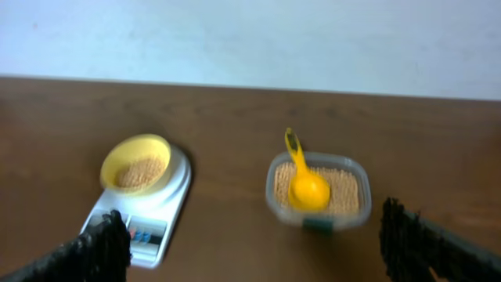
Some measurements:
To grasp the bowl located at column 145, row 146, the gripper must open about 110 mm.
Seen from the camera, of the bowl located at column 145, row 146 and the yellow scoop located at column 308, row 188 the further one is the bowl.
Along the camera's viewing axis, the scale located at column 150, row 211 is 444 mm out.
